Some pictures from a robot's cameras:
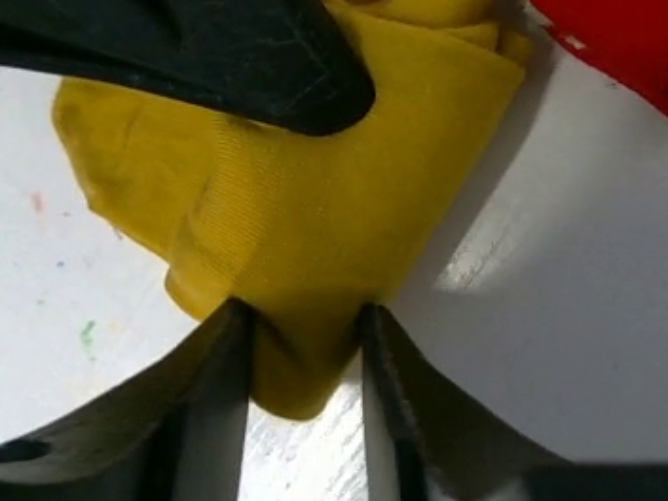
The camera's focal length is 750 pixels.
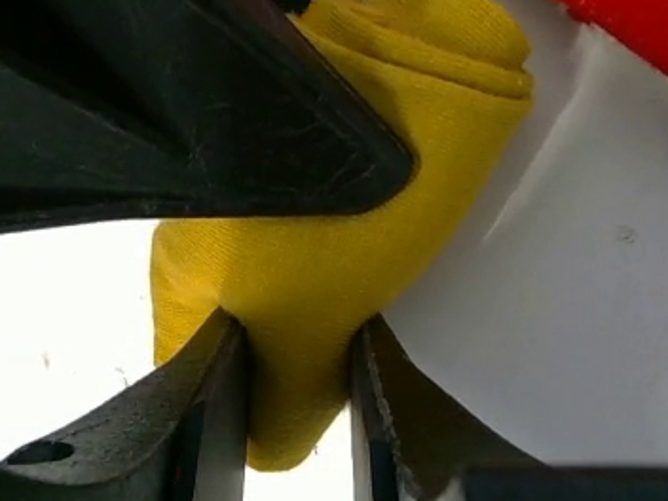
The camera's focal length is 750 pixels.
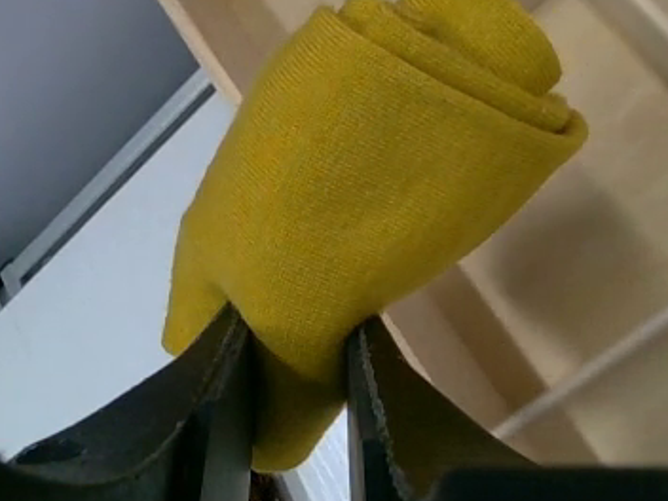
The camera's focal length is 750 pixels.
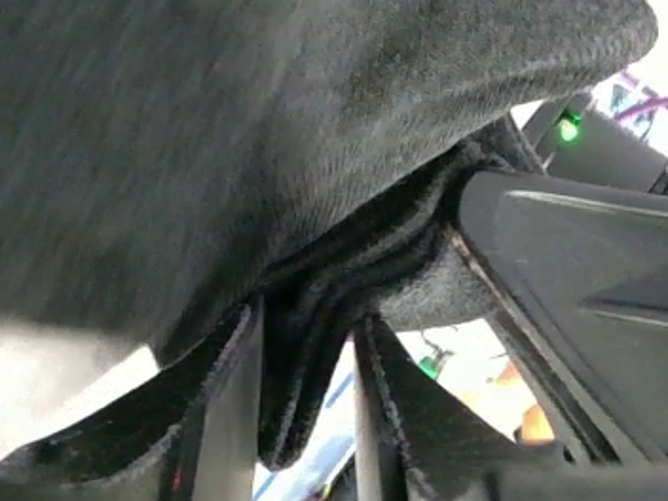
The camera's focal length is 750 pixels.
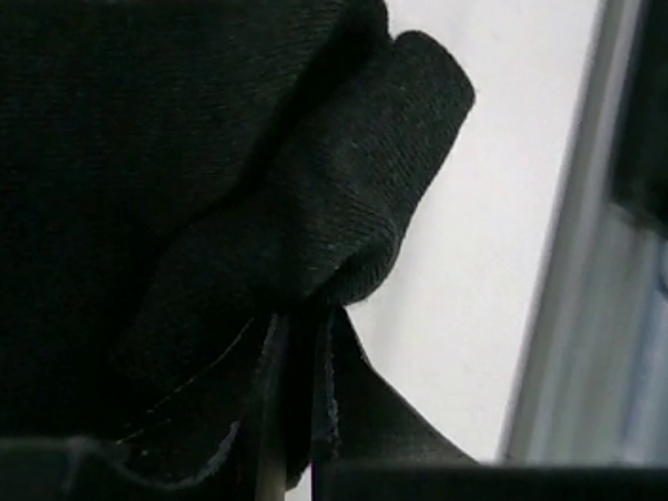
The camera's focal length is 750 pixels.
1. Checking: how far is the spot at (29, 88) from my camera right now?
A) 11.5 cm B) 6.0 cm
A
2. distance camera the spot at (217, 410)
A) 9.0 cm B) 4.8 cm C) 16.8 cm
A
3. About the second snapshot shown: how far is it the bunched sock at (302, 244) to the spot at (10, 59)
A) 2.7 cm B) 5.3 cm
B
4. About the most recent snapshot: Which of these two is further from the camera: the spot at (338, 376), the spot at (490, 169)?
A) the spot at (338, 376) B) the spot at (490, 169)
B
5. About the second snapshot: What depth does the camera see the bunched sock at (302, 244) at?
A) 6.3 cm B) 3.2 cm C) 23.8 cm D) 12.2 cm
D
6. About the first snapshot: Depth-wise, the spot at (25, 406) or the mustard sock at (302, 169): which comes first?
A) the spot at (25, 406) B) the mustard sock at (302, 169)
B
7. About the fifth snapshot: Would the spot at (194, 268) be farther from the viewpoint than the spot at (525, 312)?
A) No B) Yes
A
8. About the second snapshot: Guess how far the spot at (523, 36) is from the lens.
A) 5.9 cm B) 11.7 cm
B
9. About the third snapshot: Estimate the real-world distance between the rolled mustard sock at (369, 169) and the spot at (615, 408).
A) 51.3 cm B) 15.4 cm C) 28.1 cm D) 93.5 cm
B
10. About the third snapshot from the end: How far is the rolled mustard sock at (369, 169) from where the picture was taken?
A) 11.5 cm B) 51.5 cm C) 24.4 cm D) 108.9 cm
A
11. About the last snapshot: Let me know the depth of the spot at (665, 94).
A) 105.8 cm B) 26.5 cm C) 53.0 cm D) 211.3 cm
B
